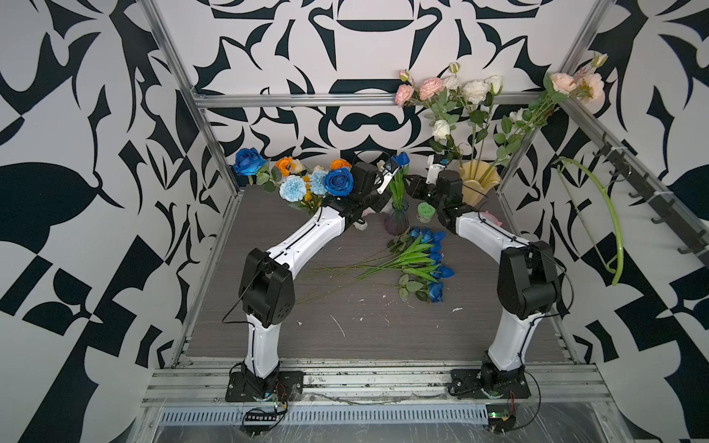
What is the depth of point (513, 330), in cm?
57.8
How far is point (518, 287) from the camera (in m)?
0.513
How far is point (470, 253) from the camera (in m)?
1.066
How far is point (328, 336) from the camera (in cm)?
84.8
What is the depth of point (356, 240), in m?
1.067
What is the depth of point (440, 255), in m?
0.944
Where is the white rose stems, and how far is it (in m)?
(469, 100), 0.895 m
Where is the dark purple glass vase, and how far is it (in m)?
(397, 222), 1.033 m
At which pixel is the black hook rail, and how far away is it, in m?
(668, 211), 0.561 m
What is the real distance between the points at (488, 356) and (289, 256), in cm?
54.3
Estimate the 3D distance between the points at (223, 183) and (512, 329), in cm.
114.8
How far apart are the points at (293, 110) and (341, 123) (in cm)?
17.6
